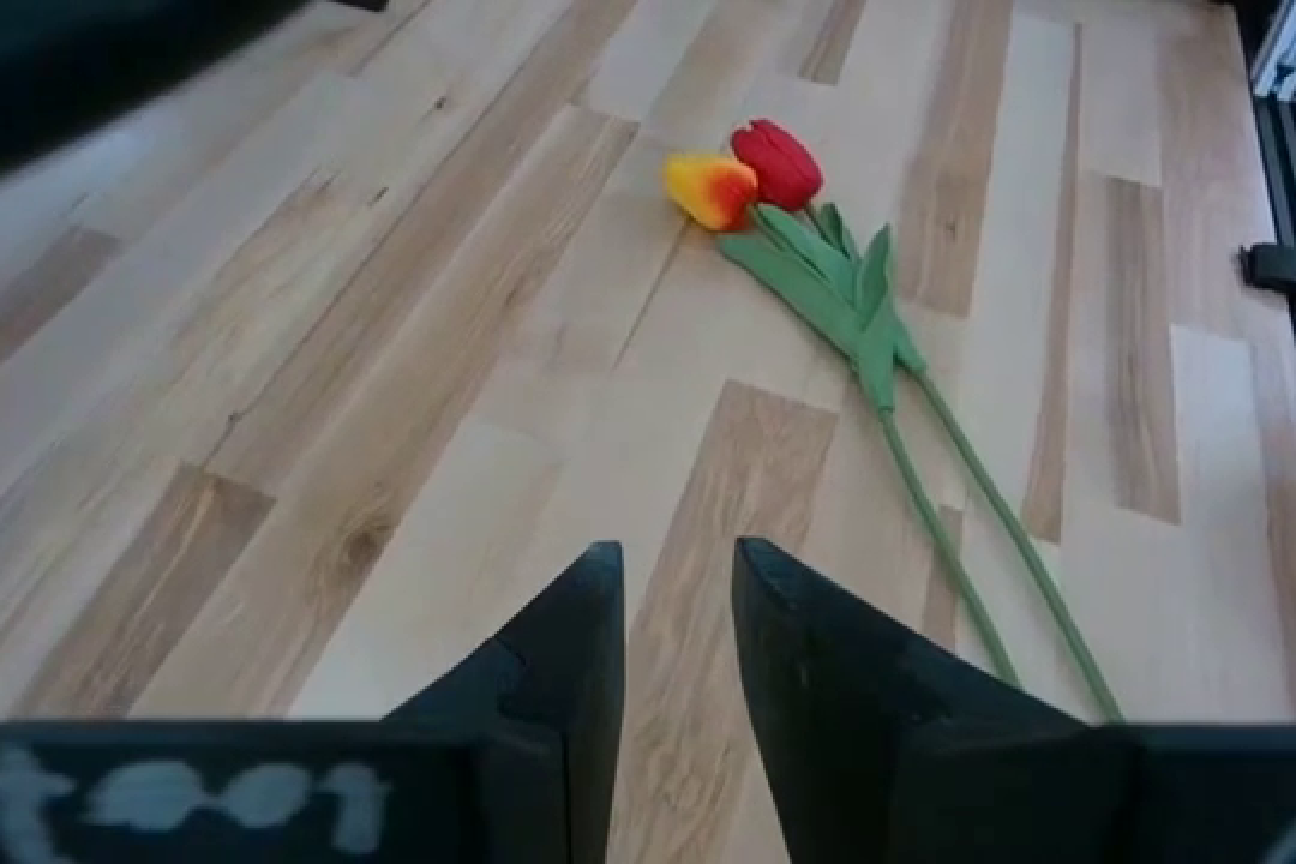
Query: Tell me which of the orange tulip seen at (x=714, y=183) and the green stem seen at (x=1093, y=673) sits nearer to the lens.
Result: The green stem.
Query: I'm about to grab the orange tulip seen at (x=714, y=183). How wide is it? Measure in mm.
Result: Approx. 40 millimetres.
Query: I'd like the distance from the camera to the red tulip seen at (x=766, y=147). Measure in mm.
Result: Approx. 349 millimetres.
